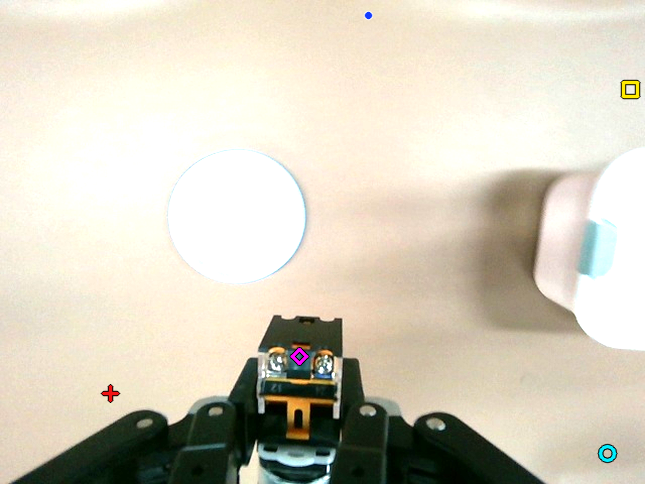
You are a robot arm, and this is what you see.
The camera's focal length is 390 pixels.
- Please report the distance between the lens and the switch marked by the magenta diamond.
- 134mm
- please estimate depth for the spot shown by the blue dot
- 542mm
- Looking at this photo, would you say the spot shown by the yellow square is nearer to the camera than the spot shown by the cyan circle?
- yes
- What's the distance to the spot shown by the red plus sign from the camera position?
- 599mm
